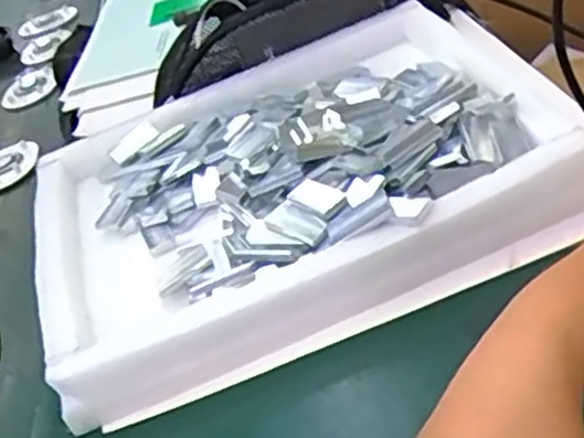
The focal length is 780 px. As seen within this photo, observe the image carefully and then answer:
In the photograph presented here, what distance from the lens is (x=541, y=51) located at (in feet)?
4.832

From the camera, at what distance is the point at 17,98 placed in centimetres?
90.9

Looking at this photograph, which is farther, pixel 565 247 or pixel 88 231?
pixel 88 231

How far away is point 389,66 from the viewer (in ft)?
2.173

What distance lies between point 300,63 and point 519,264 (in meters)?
0.289

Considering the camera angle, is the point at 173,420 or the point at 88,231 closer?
the point at 173,420

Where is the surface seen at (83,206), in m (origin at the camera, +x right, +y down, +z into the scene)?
(-0.164, -0.010, 0.614)

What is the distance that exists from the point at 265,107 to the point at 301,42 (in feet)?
0.250

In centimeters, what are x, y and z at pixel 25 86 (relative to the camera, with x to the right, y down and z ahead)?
(-31.3, -15.6, 91.8)

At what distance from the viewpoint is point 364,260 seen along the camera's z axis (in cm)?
45.6

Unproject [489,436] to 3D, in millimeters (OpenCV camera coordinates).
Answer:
(73, 80, 288)

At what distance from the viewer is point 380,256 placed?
17.97 inches

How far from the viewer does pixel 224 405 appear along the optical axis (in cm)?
45.3

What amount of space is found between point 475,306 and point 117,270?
246 millimetres

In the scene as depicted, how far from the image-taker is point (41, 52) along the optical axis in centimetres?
100.9

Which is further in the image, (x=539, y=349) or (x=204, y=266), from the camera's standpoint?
(x=204, y=266)

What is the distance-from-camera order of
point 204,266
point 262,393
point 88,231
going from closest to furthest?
point 262,393
point 204,266
point 88,231

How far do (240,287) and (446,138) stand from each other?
0.171m

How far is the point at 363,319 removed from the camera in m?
0.477

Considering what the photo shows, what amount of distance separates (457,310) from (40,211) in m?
0.333

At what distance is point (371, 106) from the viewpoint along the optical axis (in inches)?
22.79

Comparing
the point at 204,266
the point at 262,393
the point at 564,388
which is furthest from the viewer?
the point at 204,266

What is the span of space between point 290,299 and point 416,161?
0.126m
